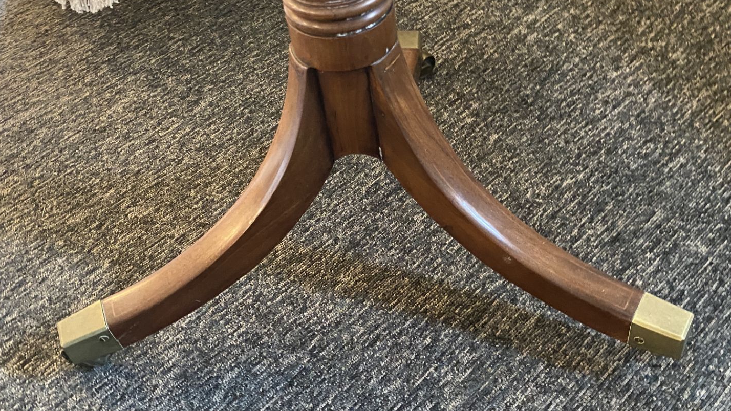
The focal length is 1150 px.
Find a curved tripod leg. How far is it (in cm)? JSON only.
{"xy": [504, 229], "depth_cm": 89.0}
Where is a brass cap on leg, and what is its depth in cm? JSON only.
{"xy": [87, 337], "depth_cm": 90.6}
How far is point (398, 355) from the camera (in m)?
0.930
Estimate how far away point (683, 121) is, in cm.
110.7
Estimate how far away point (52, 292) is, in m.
0.996
